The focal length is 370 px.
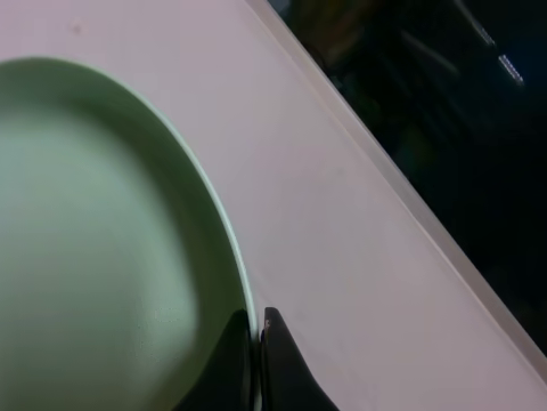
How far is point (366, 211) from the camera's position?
1.533 feet

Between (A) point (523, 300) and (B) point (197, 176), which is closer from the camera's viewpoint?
(B) point (197, 176)

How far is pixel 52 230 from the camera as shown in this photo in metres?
0.139

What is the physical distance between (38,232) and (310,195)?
0.362 m

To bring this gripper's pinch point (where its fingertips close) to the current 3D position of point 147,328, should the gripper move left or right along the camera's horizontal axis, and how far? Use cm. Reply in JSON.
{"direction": "left", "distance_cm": 4.1}

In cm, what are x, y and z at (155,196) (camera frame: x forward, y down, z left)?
(13.4, -0.3, 4.3)

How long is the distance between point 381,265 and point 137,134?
0.406 metres

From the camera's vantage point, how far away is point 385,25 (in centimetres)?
46.5

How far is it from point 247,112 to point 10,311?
365mm

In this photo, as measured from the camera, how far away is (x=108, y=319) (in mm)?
140

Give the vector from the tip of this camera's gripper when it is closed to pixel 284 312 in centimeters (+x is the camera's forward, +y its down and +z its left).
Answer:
(40.8, 11.0, -2.0)

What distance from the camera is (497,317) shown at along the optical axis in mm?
472

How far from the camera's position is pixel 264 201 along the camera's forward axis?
48.2 centimetres

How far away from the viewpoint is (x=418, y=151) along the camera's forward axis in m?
0.481

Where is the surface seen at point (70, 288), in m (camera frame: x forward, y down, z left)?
(0.141, 0.033, 0.081)

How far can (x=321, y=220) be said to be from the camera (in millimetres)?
477

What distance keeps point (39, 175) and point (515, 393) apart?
58.1 centimetres

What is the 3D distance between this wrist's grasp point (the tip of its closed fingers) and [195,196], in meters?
0.056

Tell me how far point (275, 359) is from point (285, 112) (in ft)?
1.366

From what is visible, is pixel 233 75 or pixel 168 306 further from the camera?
pixel 233 75

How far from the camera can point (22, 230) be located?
0.140m

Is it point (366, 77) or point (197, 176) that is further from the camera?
point (366, 77)

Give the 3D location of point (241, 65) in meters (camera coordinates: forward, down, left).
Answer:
(0.455, -0.173, 0.041)

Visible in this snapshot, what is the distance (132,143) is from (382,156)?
0.375 metres

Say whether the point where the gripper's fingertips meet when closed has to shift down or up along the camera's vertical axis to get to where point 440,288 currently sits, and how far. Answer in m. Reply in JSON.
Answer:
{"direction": "down", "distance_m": 0.068}
